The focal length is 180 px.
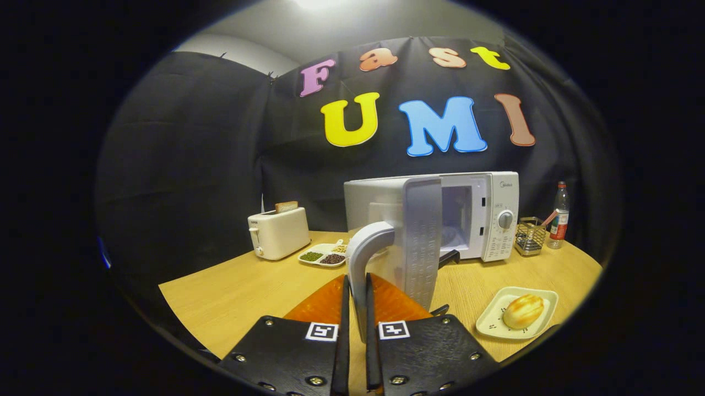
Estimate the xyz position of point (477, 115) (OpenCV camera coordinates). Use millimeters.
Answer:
(495, -423, 530)

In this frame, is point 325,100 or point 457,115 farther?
point 325,100

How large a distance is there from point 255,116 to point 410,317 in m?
1.308

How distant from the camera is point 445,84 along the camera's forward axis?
0.564 meters

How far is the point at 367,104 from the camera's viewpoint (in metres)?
0.728

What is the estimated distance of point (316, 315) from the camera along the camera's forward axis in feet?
0.251

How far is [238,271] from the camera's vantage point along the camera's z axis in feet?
1.382

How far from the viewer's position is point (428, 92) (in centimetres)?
60.5

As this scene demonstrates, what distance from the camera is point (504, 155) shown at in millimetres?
509

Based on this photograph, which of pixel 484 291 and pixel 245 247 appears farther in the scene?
pixel 245 247

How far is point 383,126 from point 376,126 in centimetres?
3.3

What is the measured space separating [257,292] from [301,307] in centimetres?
34.2

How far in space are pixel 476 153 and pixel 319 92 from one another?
898 millimetres

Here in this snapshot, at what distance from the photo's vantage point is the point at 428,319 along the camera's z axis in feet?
0.208

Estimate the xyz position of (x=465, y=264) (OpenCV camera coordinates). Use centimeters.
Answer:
(25.2, 15.9, 34.7)

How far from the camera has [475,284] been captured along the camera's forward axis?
0.265m

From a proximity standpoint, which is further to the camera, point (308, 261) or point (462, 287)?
point (308, 261)

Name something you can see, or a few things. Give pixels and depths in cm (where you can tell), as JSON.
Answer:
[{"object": "pale square plate", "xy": [493, 324]}, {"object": "bread roll", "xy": [523, 311]}, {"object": "plastic bottle", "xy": [559, 215]}, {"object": "wire holder", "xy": [530, 236]}, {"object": "white microwave", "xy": [484, 214], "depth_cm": 32.7}, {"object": "wooden table", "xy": [237, 286], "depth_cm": 33.4}]
